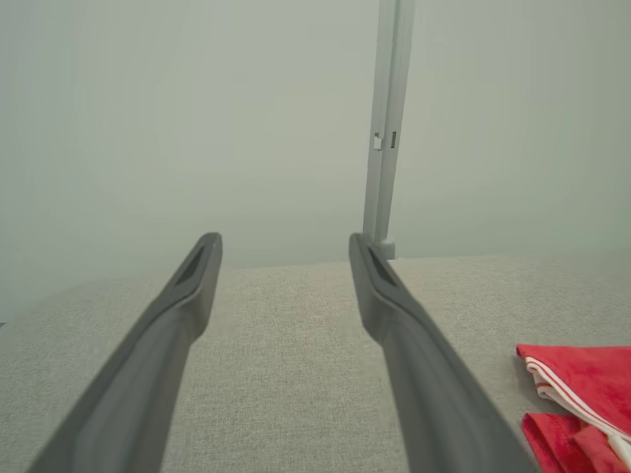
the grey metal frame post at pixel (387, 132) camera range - 0.707 metres
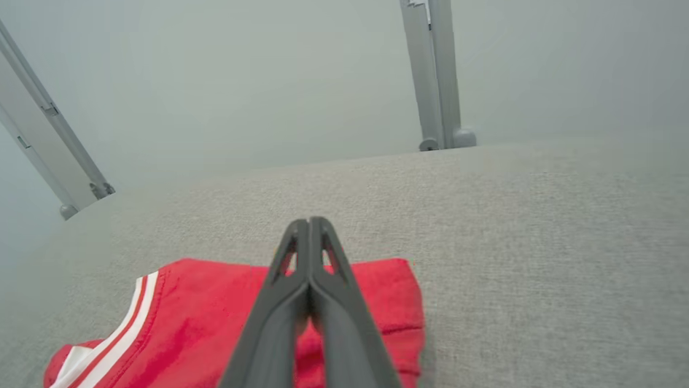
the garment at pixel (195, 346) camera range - 0.187 metres
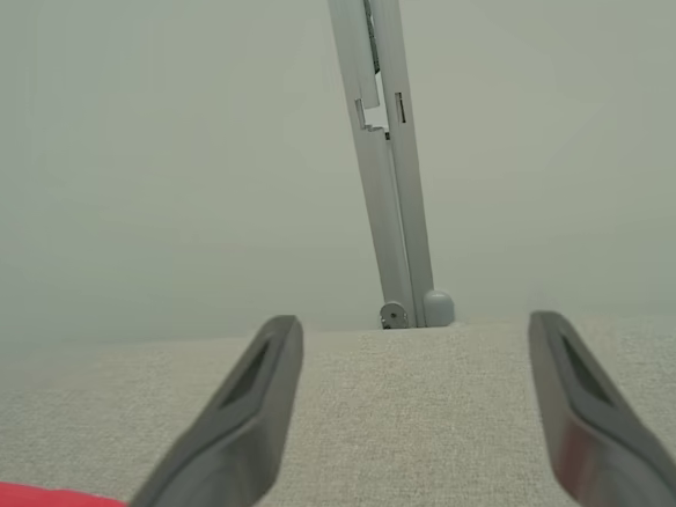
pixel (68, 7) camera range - 0.726 metres
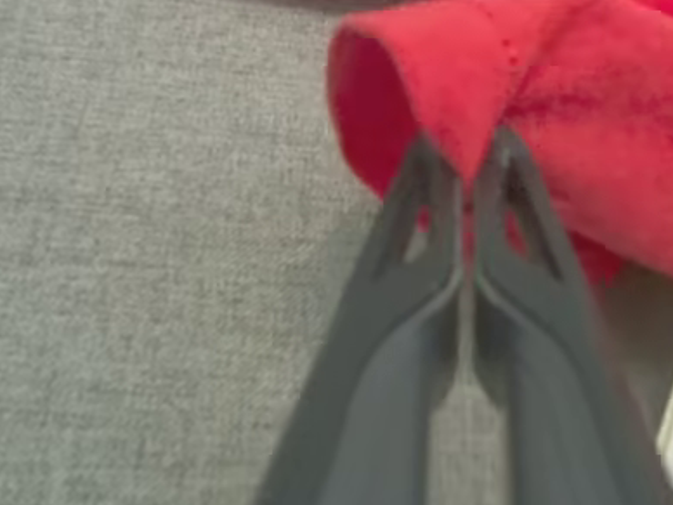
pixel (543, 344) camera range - 0.076 metres
